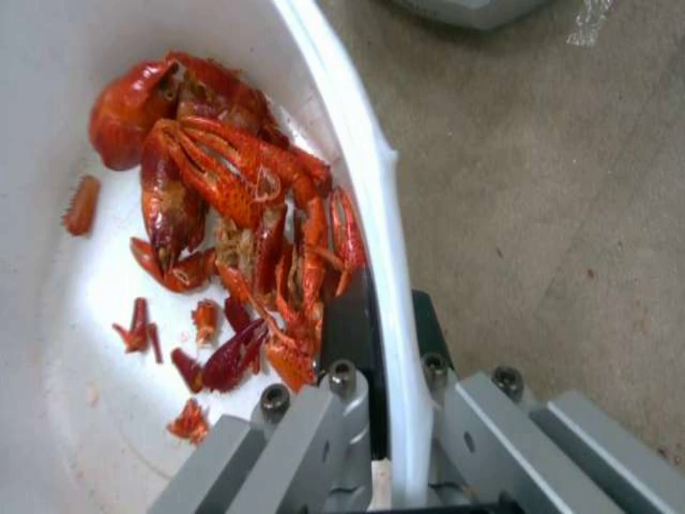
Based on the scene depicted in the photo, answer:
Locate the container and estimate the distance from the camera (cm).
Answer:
(42,300), 19.0 cm

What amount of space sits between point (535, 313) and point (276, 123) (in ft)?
2.117

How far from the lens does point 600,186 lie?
61.7 centimetres

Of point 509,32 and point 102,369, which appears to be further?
point 509,32

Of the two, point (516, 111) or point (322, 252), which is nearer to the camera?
point (322, 252)

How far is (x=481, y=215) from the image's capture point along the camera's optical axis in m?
0.682

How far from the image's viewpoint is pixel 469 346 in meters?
0.707

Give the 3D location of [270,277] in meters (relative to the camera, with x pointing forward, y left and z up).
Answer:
(0.164, 0.034, -0.007)

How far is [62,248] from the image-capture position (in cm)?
19.3

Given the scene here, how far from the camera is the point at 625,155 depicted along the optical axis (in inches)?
23.75

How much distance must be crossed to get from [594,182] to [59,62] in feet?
2.434

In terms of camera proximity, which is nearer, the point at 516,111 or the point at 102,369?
the point at 102,369

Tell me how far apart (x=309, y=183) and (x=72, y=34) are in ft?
0.404

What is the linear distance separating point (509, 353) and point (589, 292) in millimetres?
163

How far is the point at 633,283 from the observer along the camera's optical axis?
611 millimetres

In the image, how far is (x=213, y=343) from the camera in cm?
18.3

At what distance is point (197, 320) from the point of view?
184 mm

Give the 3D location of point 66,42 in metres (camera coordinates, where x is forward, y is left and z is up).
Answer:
(0.161, 0.130, 0.076)
